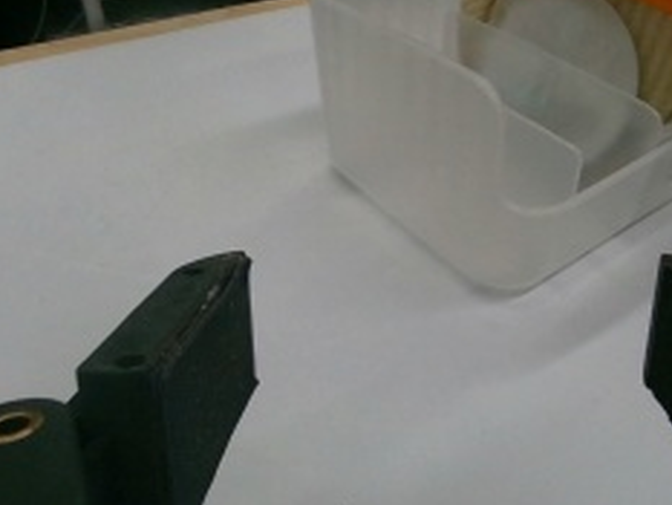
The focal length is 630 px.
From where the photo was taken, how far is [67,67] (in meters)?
0.390

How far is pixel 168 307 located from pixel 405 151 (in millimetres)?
175

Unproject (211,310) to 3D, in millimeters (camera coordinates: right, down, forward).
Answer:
(-16, 8, 83)

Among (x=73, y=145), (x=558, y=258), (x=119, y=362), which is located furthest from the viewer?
(x=73, y=145)

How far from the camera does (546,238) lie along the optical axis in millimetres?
226

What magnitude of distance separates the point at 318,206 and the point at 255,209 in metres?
0.029

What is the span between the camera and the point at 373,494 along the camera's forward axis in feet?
0.609

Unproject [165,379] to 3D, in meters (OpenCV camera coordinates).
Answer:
(-0.018, 0.014, 0.069)

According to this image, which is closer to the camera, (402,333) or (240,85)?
(402,333)

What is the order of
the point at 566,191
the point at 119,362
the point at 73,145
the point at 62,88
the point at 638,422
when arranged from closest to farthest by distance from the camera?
the point at 119,362 → the point at 638,422 → the point at 566,191 → the point at 73,145 → the point at 62,88

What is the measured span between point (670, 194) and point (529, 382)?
0.137m

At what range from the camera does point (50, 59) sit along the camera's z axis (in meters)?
0.398

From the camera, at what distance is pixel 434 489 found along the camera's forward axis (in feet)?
0.613

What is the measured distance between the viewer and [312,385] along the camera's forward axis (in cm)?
21.6

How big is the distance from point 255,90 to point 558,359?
0.782ft

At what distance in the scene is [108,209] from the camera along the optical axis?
28.7 cm

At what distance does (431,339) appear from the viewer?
231 mm

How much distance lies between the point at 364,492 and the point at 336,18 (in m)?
0.174

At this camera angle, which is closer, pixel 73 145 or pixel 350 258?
pixel 350 258

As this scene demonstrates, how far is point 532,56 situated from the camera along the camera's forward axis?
282 millimetres

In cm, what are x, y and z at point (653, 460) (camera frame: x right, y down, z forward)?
(10.3, 6.7, 19.2)

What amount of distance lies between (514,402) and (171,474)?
0.532ft
